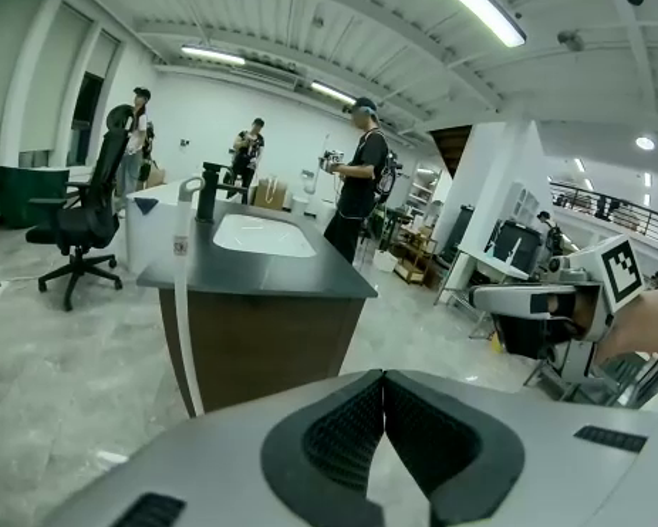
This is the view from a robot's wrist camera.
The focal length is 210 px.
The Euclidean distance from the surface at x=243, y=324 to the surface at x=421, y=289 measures 9 feet.
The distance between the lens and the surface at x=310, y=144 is 15 feet.
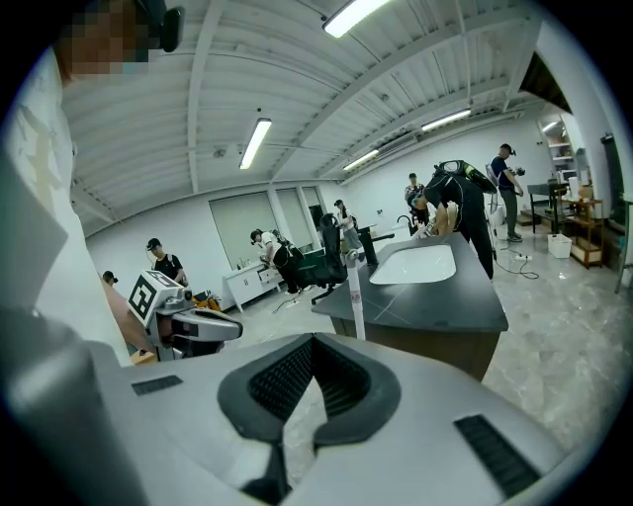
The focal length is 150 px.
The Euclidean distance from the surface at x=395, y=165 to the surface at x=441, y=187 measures 12 feet.
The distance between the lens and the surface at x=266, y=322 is 7 feet.
